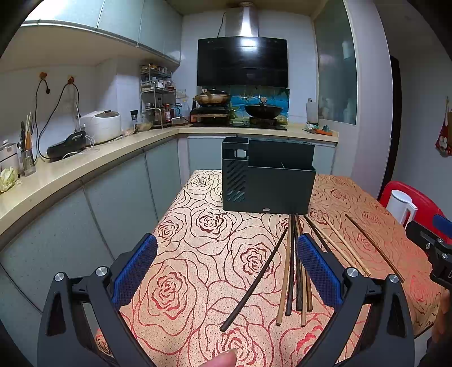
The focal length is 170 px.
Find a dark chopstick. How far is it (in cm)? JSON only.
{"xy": [229, 320], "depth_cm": 17.4}
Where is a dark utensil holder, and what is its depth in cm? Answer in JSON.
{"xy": [267, 176], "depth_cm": 36.5}
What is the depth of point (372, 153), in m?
0.798
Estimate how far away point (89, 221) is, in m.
0.484
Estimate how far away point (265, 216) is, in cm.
39.3
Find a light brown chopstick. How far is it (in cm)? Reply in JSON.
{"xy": [349, 247], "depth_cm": 27.3}
